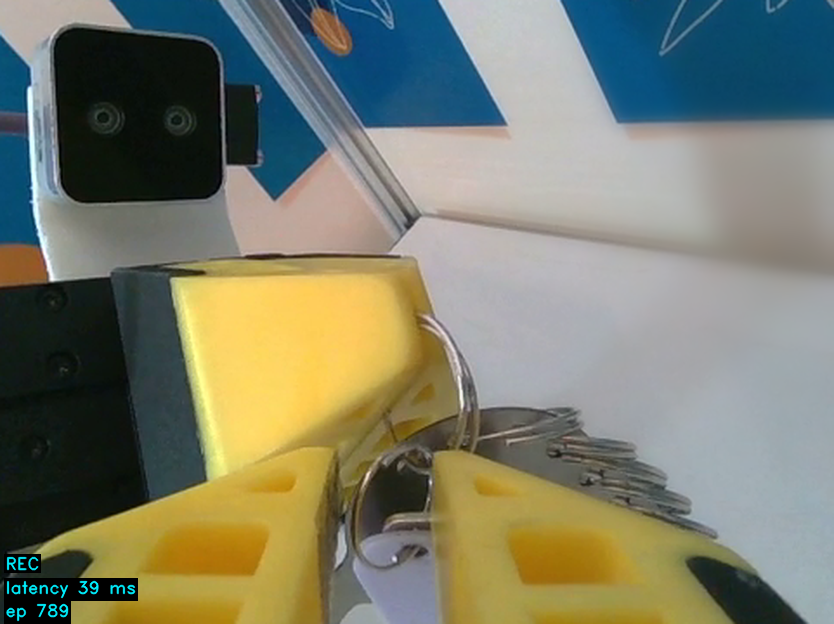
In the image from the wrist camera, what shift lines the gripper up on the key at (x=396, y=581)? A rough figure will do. Right 2 mm and down 20 mm
